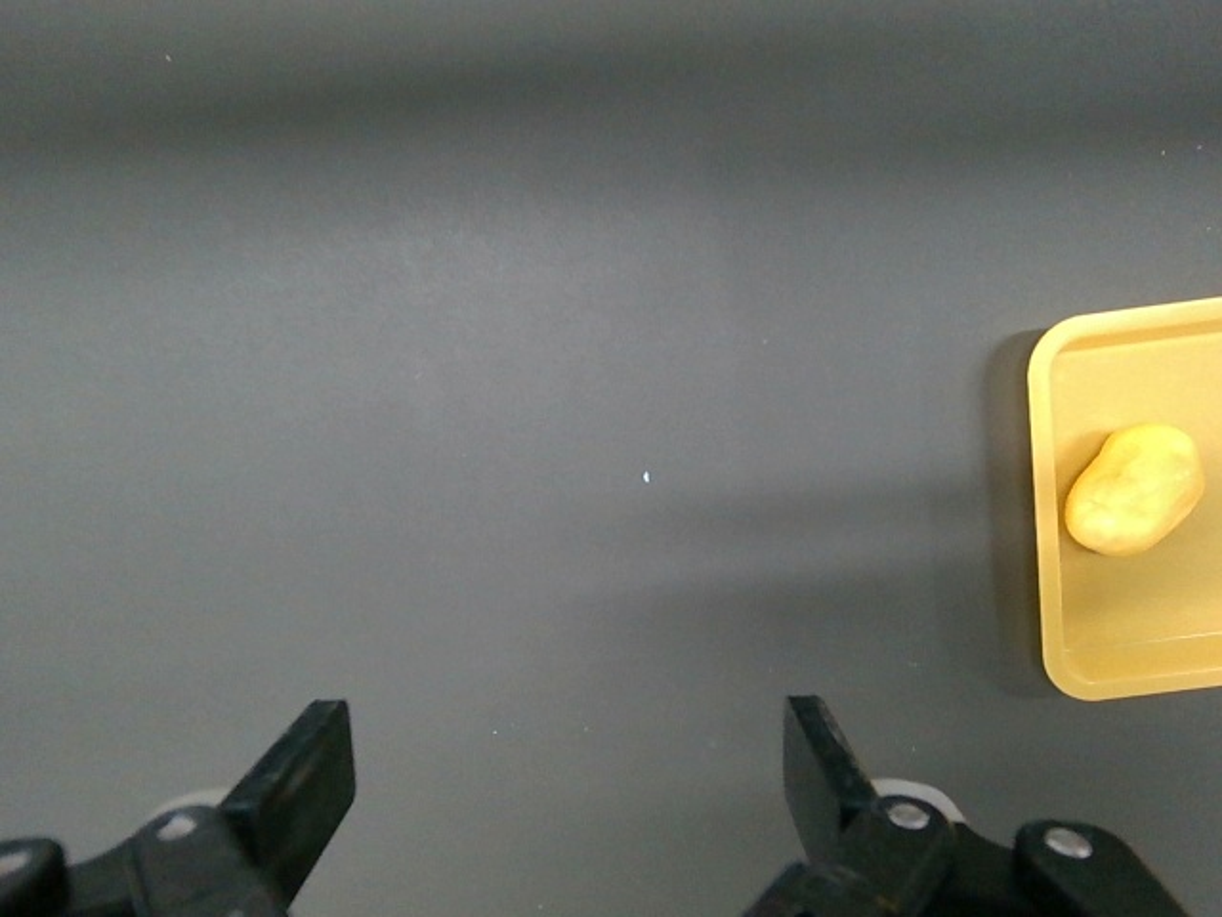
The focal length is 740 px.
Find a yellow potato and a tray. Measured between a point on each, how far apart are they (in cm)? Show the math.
Yellow potato: at (1142, 482), depth ~ 47.1 cm
Tray: at (1131, 625), depth ~ 52.8 cm
Gap in the image plane ~ 10.9 cm
Depth gap = 52.8 - 47.1 = 5.7 cm
Total distance = sqrt(gap in the image plane**2 + depth gap**2) = sqrt(10.9**2 + 5.7**2) = 12.3 cm
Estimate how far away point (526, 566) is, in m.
0.527
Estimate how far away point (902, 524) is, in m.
0.522
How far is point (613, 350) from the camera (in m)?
0.507
